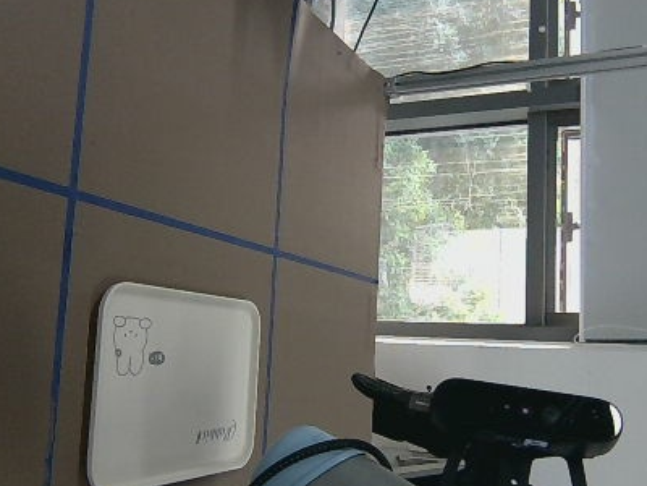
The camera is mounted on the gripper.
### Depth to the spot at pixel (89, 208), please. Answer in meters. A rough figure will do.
0.77

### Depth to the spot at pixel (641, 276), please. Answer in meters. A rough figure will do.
2.25

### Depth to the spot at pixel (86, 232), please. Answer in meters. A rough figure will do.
0.77

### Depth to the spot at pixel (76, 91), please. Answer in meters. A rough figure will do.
0.76

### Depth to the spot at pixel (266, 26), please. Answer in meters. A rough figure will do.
1.09

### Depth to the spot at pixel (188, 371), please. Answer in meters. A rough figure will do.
0.91

